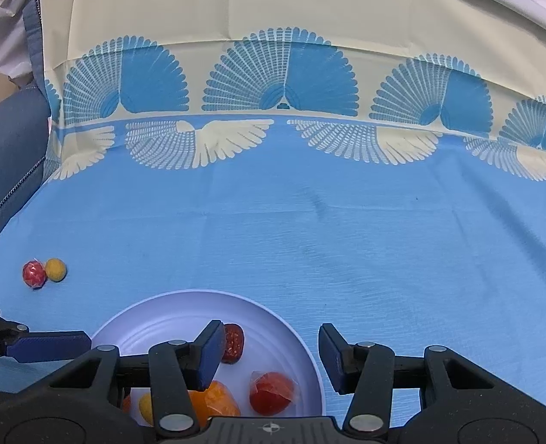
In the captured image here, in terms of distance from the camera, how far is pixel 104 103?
525mm

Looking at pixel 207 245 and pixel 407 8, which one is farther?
pixel 407 8

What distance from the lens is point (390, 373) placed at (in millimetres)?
73

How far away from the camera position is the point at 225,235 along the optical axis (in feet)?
1.170

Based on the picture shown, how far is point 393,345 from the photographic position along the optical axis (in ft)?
0.794

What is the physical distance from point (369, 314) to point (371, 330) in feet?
0.060

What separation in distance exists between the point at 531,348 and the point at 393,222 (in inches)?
8.46

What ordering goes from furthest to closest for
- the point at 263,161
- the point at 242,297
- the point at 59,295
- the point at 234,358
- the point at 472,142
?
the point at 472,142, the point at 263,161, the point at 59,295, the point at 242,297, the point at 234,358

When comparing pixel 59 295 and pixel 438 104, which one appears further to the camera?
pixel 438 104

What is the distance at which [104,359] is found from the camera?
2.99 inches

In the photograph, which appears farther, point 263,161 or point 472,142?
point 472,142

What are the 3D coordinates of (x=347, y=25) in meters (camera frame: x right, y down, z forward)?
(0.128, -0.346, 0.476)

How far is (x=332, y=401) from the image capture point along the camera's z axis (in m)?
0.208

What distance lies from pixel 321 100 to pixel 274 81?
90 millimetres

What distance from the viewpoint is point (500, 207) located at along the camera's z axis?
14.68 inches

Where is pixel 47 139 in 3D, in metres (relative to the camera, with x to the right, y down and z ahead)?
(-0.439, -0.174, 0.503)

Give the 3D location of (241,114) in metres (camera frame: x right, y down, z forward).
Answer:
(-0.056, -0.195, 0.556)

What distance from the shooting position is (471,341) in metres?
0.234

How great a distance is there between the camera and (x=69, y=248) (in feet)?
1.147

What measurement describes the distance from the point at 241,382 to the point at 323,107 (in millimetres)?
479

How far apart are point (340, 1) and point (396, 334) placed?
52.1 cm

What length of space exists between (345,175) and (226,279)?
0.747 feet

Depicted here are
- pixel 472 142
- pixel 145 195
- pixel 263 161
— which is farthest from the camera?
pixel 472 142
